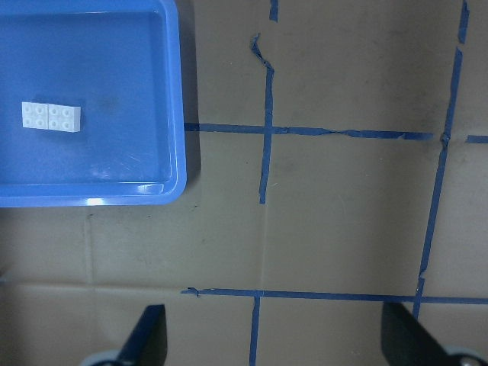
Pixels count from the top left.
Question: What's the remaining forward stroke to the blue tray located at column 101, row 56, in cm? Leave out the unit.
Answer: 30.9

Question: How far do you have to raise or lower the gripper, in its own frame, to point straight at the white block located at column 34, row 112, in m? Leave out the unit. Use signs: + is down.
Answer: -0.114

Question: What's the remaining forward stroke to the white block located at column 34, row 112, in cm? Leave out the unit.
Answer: 29.8

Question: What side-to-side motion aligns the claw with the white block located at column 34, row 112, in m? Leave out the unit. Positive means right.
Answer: -0.278

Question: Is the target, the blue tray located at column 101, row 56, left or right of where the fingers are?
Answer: left

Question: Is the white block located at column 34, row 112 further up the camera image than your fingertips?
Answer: yes

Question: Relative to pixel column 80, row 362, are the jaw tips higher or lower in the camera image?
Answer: higher

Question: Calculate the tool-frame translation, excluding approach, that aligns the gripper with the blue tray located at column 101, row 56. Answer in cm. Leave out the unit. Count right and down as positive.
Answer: (-19.6, -18.4)

